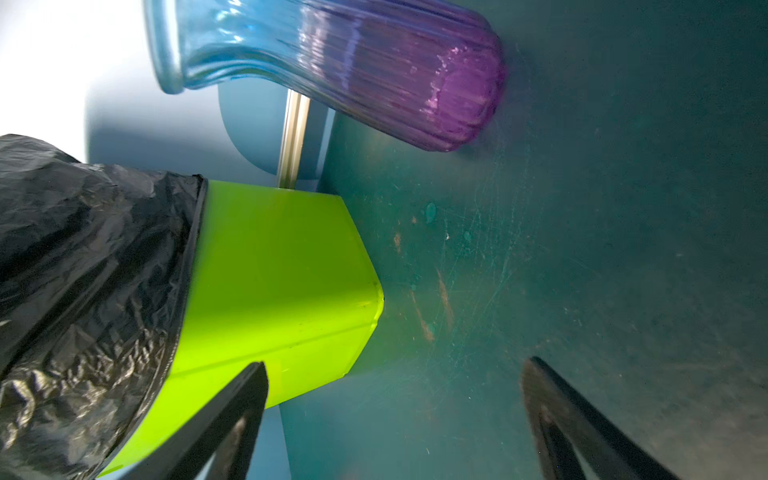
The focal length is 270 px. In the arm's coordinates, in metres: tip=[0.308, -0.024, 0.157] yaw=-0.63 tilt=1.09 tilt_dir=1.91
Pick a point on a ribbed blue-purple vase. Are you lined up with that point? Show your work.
Ribbed blue-purple vase: pixel (353, 70)
Where the gripper would land if it went straight down: (575, 310)
Gap right in the image: about -0.063 m
Gap up in the image: about 0.141 m
Image right, in the arm's axes = (cos(yaw), sin(yaw)) = (cos(-0.63), sin(-0.63)) = (0.808, -0.589)
Image up, in the arm's axes = (-sin(yaw), cos(yaw)) = (0.589, 0.808)
Move = gap right * image right + gap up * image up = -0.063 * (0.808, -0.589) + 0.141 * (0.589, 0.808) = (0.032, 0.151) m
New position = tip + move = (0.308, -0.024) + (0.032, 0.151) = (0.340, 0.127) m
Distance to move = sqrt(0.032^2 + 0.151^2) = 0.154 m
Lined up (within 0.02 m)? 0.154 >= 0.02, so no
